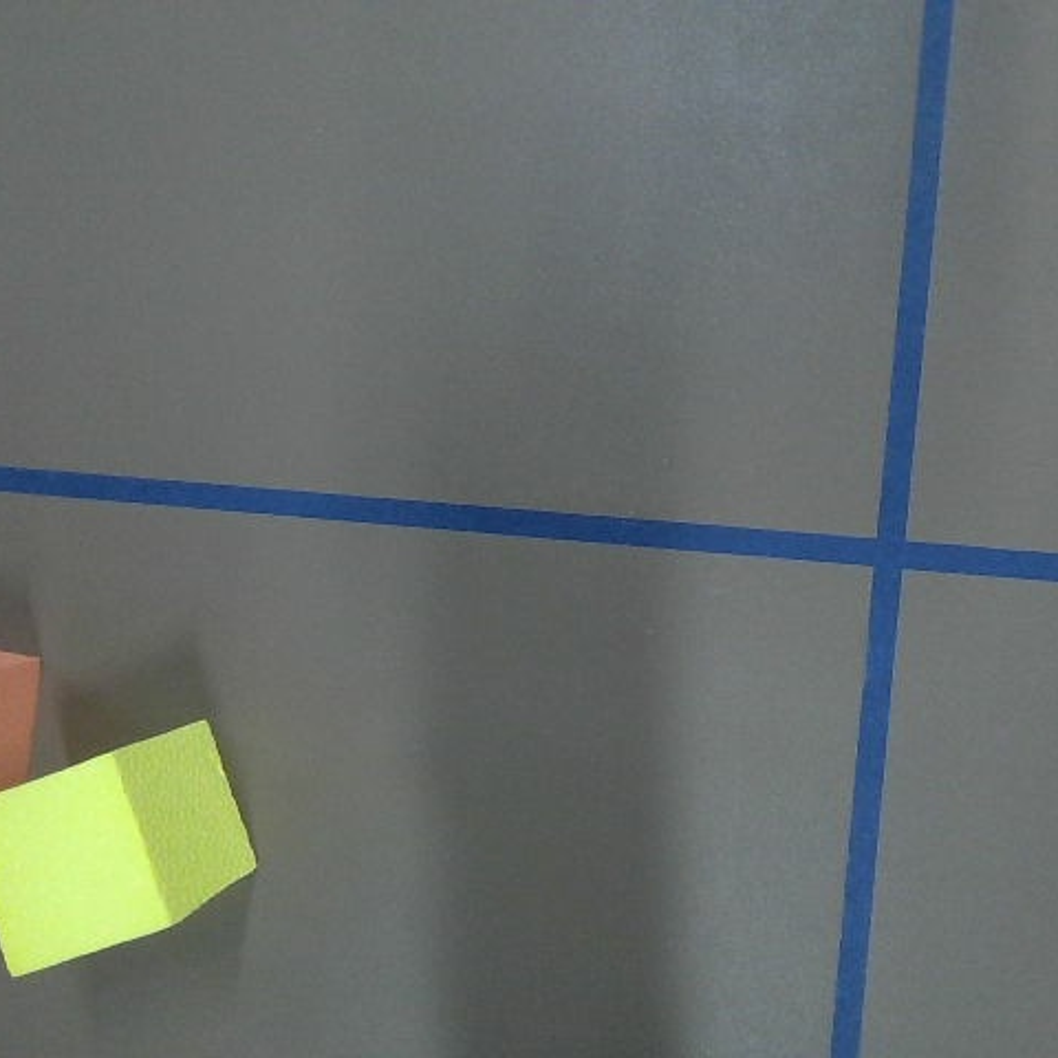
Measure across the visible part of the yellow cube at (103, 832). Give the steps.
Physical size ~ 5.9 cm
Opposite edges: (79, 763), (139, 935)
Apparent size = sqrt((139 - 79)**2 + (935 - 763)**2) = 182 px
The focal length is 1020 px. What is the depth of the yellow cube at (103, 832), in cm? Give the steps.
Distance from the camera = focal length * physical size / apparent size = 1020 * 5.9 / 182 = 33.1 cm
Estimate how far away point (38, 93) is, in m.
0.40
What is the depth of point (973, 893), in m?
0.36
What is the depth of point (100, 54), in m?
0.40
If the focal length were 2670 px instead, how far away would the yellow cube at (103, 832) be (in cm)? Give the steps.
Distance from the camera = focal length * physical size / apparent size = 2670 * 5.9 / 182 = 86.6 cm
